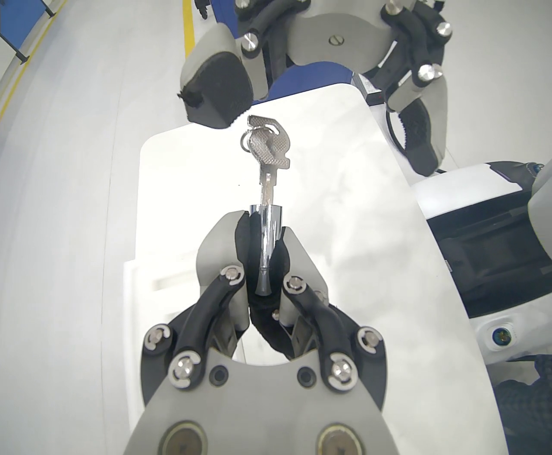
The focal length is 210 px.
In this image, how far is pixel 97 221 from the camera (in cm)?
126.9

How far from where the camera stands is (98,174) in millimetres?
1406

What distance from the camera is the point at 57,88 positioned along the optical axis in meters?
1.955

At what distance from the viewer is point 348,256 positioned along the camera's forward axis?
38.1 centimetres

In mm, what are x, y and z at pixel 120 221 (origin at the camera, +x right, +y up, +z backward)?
(-883, 61, -1236)

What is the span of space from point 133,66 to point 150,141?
199.0 cm

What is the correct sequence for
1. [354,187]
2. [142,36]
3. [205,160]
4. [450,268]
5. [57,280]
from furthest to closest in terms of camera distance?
[142,36], [57,280], [450,268], [205,160], [354,187]

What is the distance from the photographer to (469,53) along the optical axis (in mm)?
1264

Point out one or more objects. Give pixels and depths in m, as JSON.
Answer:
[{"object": "flat silver metal key", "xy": [269, 146], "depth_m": 0.120}]

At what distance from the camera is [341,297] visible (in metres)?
0.359

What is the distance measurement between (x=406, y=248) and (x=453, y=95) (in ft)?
4.873

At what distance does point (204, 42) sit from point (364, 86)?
1.477m

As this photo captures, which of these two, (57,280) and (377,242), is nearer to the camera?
(377,242)

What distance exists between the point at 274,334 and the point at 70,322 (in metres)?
1.524

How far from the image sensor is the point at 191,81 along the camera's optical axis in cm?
10.1

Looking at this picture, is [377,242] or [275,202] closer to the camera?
[377,242]

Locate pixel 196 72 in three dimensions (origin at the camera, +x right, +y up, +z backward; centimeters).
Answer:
(-3.4, 7.9, -9.9)

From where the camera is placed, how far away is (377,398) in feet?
0.184
